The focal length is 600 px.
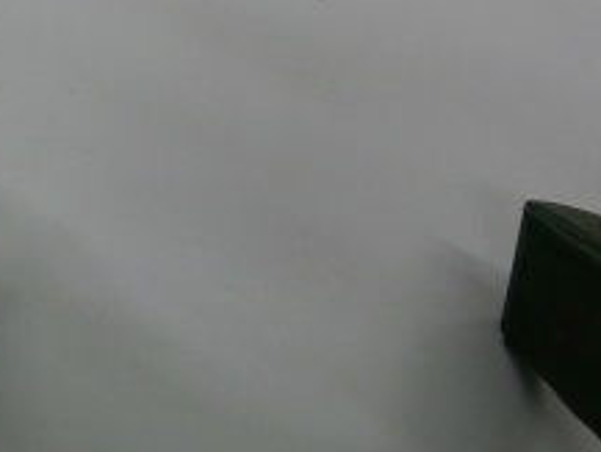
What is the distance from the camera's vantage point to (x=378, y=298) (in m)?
0.106

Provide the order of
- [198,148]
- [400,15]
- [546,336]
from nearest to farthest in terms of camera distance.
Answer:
[546,336]
[198,148]
[400,15]

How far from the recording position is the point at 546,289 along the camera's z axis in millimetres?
85

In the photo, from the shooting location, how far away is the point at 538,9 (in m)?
0.140

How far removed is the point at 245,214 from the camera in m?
0.108

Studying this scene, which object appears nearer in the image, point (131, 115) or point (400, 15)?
point (131, 115)

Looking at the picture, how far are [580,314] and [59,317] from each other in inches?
2.92

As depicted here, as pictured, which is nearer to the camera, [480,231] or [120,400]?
[120,400]

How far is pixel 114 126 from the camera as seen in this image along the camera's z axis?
11.2 centimetres

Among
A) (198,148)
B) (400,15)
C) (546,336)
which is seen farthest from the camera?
(400,15)

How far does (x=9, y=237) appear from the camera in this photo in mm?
99

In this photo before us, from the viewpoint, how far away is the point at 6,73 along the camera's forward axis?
11.3cm

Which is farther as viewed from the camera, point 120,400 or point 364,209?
point 364,209

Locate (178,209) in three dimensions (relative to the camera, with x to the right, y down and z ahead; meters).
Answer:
(-0.022, -0.003, 0.107)

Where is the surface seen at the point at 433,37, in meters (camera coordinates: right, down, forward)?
(0.028, -0.040, 0.132)

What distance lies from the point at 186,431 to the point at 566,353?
53mm

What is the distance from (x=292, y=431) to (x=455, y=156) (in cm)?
6.0

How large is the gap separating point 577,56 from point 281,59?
0.203ft

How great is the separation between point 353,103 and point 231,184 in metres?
0.031

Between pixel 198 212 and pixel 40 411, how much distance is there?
4.2 cm

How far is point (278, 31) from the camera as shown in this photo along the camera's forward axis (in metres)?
0.127

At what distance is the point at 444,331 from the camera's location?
106 mm

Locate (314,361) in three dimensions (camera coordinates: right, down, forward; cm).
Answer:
(0.2, 2.2, 10.0)
